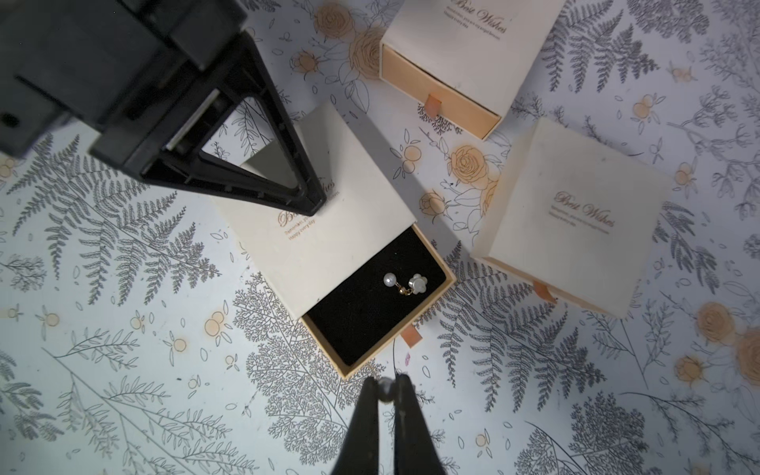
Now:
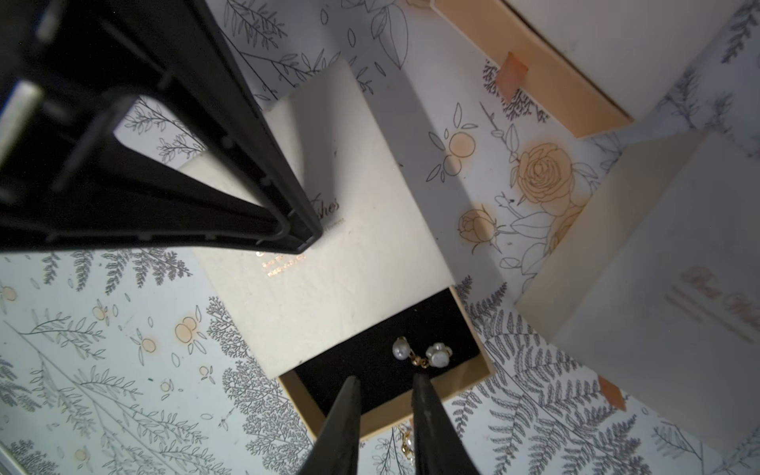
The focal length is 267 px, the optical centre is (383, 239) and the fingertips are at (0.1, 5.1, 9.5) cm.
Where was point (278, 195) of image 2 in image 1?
[302, 165]
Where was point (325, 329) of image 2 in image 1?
[333, 271]
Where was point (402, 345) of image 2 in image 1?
[391, 276]
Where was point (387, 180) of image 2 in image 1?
[364, 164]
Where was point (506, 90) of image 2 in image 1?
[432, 116]
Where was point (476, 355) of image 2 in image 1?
[443, 280]
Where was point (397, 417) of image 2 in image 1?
[395, 333]
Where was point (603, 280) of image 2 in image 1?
[511, 209]
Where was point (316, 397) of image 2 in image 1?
[331, 341]
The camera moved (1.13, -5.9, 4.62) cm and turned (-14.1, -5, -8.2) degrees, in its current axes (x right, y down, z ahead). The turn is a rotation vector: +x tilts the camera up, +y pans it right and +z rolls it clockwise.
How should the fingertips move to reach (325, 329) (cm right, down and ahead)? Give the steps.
Same point in image 1: (333, 271)
Lens distortion: small
With the camera's turn undone = (333, 271) rotated by (14.1, 5, 8.2) degrees = (357, 199)
Disparity in y = 199 − 329 = -130 px
Pixels from centre = 199 − 239 = -40 px
Depth = (focal length × move down − pixels from centre × move ahead) / disparity = (267 × (-5.9) − (-40) × 4.62) / (-130) = (-1575.3 − (-184.8)) / (-130) = -1390.5 / (-130) = 10.7 cm
Right of the camera ≈ -2.4 cm
Down from the camera ≈ 3.4 cm
From the fingertips = (right, down, depth) − fingertips = (-2.4, 3.4, 10.7) − (0.1, 5.1, 9.5) = (-2.5, -1.7, 1.2) cm
Between the fingers? no
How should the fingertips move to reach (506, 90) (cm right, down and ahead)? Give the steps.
Same point in image 1: (432, 116)
Lens distortion: small, but non-square pixels can throw off triangulation
Estimated depth ≈ 11.2 cm
Right of the camera ≈ 5.1 cm
Down from the camera ≈ -5.9 cm
From the fingertips = (right, down, depth) − fingertips = (5.1, -5.9, 11.2) − (0.1, 5.1, 9.5) = (5.0, -11.0, 1.7) cm
Between the fingers? no
